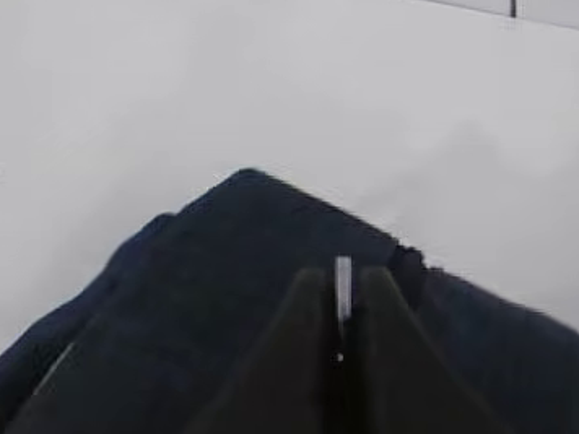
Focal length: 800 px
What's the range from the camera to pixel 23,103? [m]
0.551
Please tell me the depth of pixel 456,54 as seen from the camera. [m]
0.484
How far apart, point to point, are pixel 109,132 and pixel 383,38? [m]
0.185
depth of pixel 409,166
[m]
0.443
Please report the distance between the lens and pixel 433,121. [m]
0.458
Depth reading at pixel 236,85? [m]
0.514
